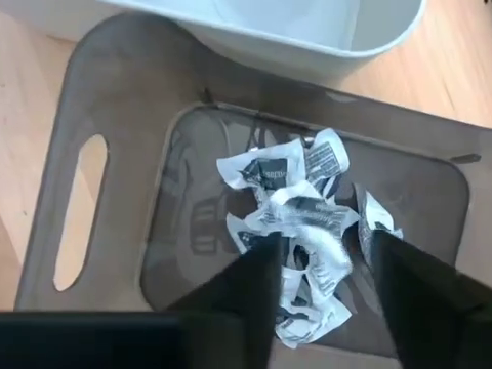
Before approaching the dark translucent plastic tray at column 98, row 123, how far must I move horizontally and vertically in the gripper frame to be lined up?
left: 7.9 cm, up: 3.5 cm
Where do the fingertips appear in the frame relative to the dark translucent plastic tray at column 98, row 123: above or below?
below
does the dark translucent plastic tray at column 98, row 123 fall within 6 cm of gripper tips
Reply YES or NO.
NO
